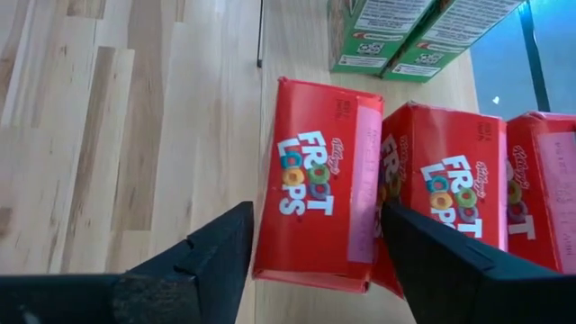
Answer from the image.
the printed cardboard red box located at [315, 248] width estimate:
3.7 cm
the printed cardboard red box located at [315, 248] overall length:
6.9 cm
